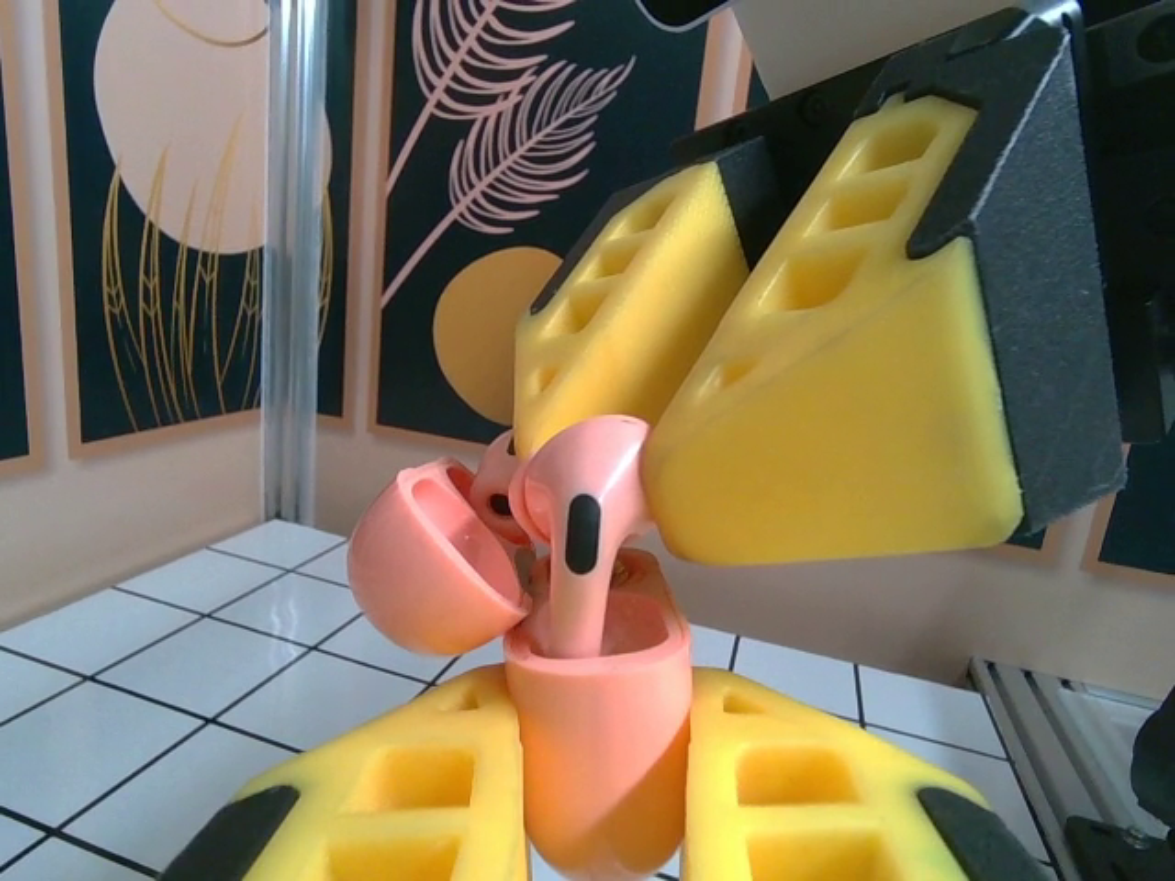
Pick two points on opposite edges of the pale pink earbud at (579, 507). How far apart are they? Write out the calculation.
Real size ≈ 2.5 cm
Opposite edges: (578, 423), (583, 656)
Apparent size = sqrt((583 - 578)^2 + (656 - 423)^2) = 233 px
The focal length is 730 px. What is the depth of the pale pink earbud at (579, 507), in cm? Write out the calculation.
Distance = focal length * real size / apparent size = 730 * 2.5 / 233 = 7.8 cm
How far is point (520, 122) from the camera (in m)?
0.690
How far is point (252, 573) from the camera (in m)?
0.651
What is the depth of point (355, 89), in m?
0.730
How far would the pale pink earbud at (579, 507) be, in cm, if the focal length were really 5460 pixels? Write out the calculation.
Distance = focal length * real size / apparent size = 5460 * 2.5 / 233 = 58.6 cm
